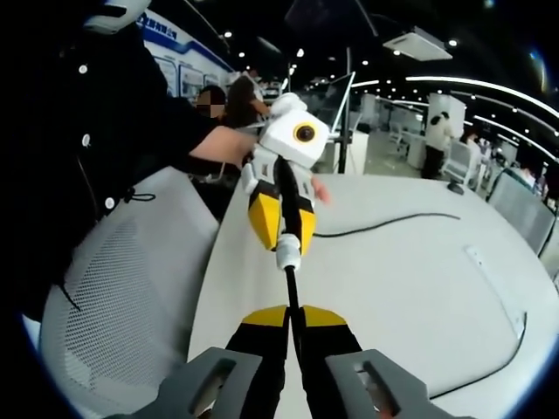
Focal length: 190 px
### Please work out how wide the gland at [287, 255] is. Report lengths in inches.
0.7 in

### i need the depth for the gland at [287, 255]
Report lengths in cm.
14.1 cm

